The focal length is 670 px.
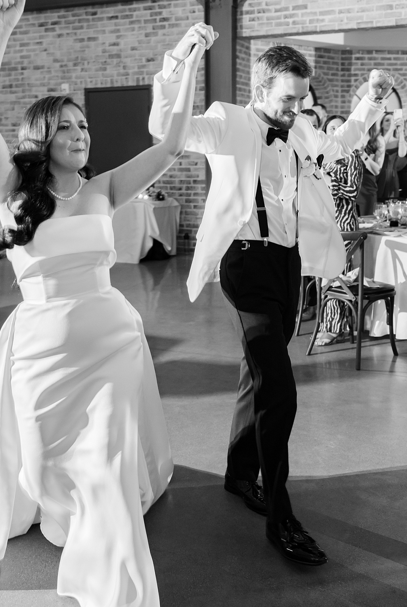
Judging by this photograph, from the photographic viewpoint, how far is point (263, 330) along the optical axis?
2428mm

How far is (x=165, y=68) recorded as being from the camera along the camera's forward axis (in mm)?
2191

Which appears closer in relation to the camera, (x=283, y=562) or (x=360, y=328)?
(x=283, y=562)

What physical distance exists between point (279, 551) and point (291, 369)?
651 millimetres

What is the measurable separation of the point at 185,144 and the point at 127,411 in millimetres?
927

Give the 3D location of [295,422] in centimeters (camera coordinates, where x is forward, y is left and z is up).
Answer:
(366, -50, -64)

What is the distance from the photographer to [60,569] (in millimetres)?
2155

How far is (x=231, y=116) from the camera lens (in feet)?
7.95

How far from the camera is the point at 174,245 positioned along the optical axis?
9.56m

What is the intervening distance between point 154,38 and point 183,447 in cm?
765

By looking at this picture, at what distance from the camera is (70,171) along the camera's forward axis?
211 centimetres

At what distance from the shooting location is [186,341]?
17.4ft

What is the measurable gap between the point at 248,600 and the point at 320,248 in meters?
1.26

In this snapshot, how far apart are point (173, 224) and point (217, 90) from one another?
195cm

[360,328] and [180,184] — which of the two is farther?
[180,184]

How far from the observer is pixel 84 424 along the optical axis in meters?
2.09

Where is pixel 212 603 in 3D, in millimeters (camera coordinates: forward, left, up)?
(2184, -30, -949)

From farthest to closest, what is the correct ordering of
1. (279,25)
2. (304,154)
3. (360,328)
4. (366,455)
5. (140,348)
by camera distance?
(279,25) > (360,328) > (366,455) > (304,154) > (140,348)

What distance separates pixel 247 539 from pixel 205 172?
755 centimetres

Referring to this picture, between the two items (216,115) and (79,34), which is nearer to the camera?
(216,115)

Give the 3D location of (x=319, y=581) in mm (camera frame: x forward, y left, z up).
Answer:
(2298, -387, -926)

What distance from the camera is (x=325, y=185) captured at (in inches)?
103

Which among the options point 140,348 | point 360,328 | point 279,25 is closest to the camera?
point 140,348
